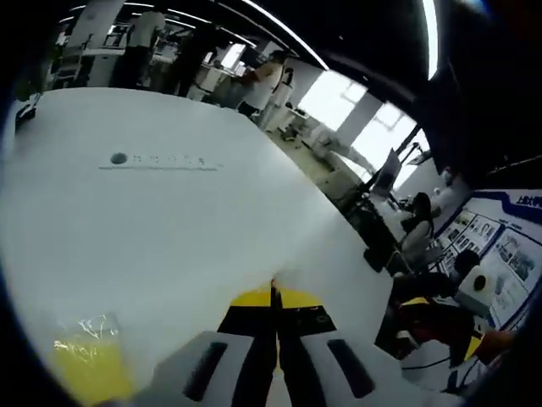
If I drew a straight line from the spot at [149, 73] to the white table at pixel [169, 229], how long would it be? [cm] about 317.7 cm
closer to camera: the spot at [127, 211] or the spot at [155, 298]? the spot at [155, 298]
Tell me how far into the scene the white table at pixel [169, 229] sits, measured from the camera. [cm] about 25.0 cm
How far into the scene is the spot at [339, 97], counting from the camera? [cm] about 436.4 cm
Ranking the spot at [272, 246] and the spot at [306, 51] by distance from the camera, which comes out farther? the spot at [306, 51]
